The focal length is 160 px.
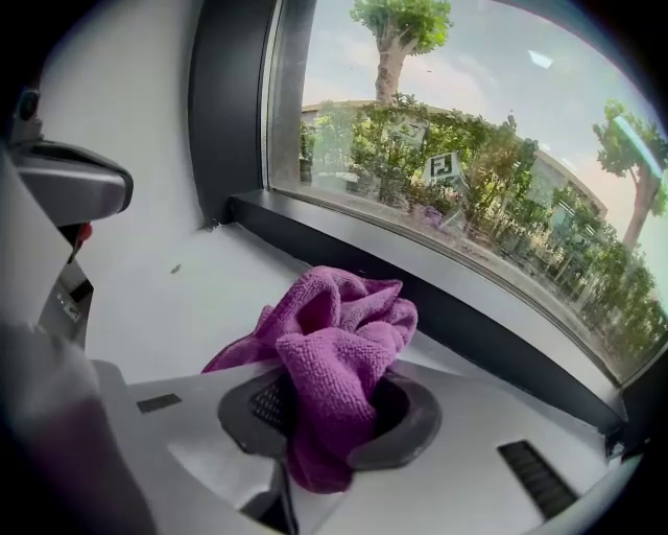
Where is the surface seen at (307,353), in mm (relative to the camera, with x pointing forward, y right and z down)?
(61, -11, 35)

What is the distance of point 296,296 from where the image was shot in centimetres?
8.6

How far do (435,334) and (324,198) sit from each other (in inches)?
9.35

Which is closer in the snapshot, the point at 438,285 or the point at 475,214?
the point at 438,285

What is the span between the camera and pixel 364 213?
0.212 meters

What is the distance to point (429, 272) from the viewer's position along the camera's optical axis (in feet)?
0.410

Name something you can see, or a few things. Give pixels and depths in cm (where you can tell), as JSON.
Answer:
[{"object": "smooth white wall", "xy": [126, 106]}, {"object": "deep white sill", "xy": [189, 304], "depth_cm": 12.9}]

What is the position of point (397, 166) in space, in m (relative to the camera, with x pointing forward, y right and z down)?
(0.166, 0.077, -0.128)

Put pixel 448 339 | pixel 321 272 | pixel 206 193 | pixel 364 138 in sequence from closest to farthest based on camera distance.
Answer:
pixel 321 272, pixel 448 339, pixel 364 138, pixel 206 193

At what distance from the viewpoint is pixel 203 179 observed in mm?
186

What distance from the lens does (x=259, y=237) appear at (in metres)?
0.235

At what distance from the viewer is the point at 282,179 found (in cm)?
27.3

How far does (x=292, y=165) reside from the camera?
0.248 meters

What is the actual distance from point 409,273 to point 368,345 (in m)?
0.075

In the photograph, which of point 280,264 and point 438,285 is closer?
point 438,285

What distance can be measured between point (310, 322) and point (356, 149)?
0.719 ft

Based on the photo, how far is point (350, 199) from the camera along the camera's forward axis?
0.717 ft

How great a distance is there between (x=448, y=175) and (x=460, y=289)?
4.95 inches
